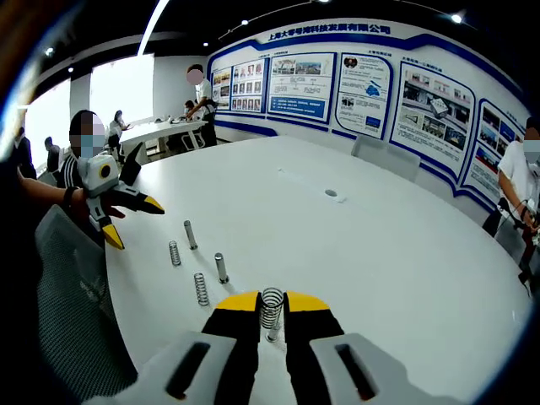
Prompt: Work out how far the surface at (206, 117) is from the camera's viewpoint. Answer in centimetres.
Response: Close to 216.2 centimetres.

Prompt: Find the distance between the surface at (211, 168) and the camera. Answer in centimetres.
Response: I'd estimate 62.2 centimetres.

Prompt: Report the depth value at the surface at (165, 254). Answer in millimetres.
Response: That's 277 millimetres.

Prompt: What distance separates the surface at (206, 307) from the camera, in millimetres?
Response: 209 millimetres, roughly.

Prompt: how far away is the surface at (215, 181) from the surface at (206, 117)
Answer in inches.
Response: approx 85.4 inches

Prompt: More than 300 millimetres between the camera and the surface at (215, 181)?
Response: yes

